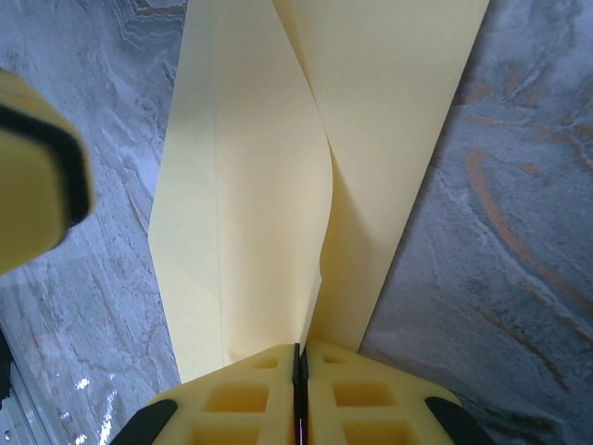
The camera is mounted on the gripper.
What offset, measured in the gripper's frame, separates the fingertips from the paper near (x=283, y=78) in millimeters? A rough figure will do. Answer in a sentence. Move the gripper 5 mm to the left, 66 mm up and 30 mm forward.
